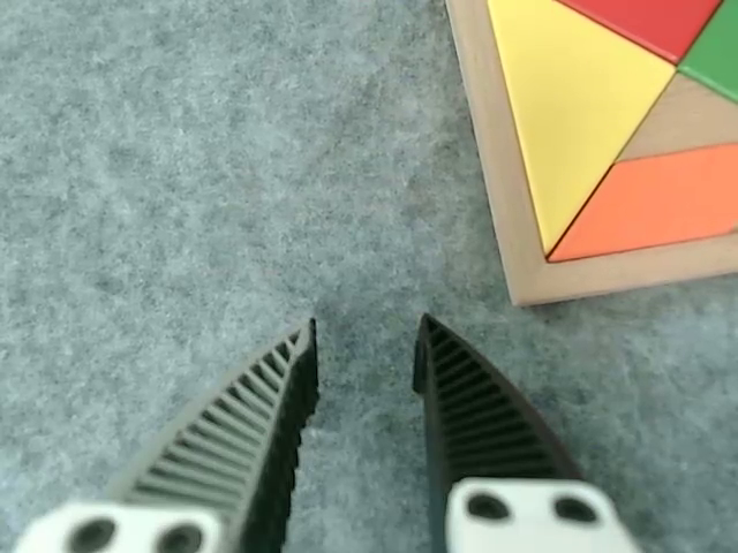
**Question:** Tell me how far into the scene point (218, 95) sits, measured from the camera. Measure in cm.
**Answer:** 17.3

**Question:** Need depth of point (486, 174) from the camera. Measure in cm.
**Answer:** 15.4

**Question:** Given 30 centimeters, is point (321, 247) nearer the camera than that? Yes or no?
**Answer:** Yes

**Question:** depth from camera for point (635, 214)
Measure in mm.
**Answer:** 145

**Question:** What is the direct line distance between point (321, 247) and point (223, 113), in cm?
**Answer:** 5.7

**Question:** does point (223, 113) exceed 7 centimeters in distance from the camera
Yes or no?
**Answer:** Yes

